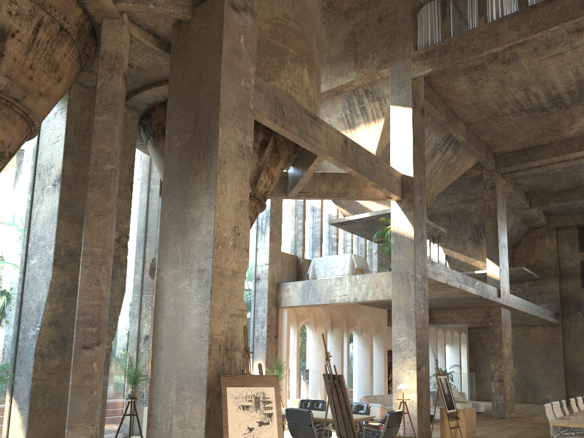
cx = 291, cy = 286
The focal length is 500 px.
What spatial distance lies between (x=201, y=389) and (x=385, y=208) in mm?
11021

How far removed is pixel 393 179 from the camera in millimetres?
11881

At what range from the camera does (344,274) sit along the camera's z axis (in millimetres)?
14237

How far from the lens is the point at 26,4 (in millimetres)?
6071

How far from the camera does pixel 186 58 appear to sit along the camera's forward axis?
6.86m

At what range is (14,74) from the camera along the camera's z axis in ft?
20.6

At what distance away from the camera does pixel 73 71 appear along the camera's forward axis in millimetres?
7223

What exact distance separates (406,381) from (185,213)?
7210mm

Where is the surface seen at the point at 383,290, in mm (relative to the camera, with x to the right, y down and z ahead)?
(2313, 96, 12665)

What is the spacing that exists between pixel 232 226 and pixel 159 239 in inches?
44.1

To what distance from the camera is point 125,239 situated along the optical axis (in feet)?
30.1

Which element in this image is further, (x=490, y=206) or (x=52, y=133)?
(x=490, y=206)

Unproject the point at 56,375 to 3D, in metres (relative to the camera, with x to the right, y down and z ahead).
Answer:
(-3.88, 1.46, 8.26)

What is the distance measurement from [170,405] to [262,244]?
30.5 feet

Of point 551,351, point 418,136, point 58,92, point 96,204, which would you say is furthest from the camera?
point 551,351

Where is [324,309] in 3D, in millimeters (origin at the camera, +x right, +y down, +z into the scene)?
(1040, 749, 16183)

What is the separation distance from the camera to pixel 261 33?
8856 millimetres

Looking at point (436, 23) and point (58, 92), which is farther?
point (436, 23)

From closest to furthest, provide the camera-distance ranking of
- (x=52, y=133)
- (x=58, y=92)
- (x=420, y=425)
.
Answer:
1. (x=58, y=92)
2. (x=52, y=133)
3. (x=420, y=425)

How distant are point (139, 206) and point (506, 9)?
31.7 metres

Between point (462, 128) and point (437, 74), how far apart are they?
2.90 m

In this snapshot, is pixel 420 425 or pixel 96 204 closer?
pixel 96 204

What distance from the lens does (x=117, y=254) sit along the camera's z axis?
8994mm
